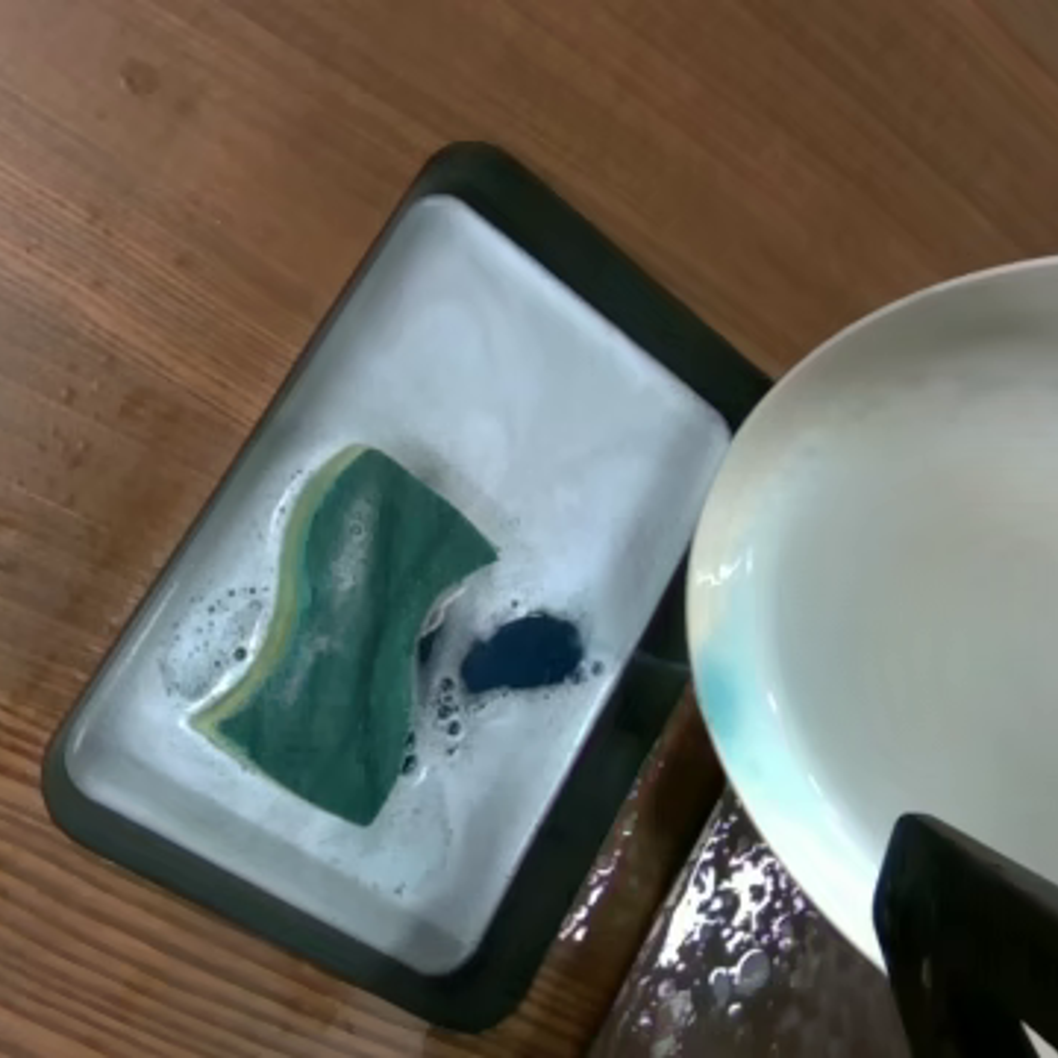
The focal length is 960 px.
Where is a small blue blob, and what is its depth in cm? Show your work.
Pixel: (518, 653)
Edges: (513, 620), (527, 690)
Span in the image = √((527 - 513)² + (690 - 620)²) = 71 px
Real span ≈ 2.8 cm
Depth = focal length × real span / span in the image = 960 × 2.8 / 71 = 37.9 cm
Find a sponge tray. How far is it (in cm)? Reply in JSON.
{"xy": [518, 383], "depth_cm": 37.2}
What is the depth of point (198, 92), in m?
0.341
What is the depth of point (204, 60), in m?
0.342
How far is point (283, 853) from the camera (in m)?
0.338
